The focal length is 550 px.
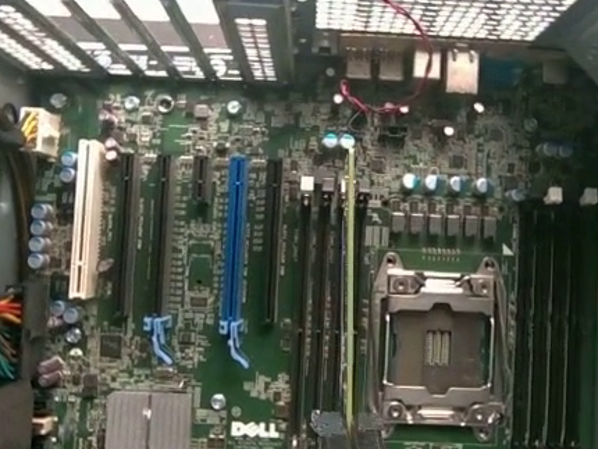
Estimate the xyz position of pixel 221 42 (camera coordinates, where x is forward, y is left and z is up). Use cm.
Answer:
(25.2, 3.5, 8.4)

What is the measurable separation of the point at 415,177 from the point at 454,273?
0.192 ft

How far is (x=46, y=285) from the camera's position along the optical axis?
1.006ft

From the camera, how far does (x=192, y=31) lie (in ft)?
0.792

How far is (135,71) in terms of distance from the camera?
30.8cm

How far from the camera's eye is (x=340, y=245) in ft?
1.011

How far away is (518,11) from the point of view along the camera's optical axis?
0.242 meters

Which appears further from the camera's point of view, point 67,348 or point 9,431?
point 67,348

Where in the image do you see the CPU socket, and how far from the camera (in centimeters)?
[435, 339], 30.4 centimeters

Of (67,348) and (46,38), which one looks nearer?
(46,38)

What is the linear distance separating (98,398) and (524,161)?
0.276m

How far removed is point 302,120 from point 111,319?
0.155 metres

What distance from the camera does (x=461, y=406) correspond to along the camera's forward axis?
300 mm

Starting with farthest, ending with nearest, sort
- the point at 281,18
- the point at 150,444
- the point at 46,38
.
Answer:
the point at 150,444
the point at 46,38
the point at 281,18

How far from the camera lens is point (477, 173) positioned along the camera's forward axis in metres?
0.310

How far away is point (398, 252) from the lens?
0.309 m

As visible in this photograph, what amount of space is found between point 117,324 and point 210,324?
0.052 metres

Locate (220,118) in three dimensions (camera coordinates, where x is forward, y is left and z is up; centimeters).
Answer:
(31.5, 4.5, 6.0)
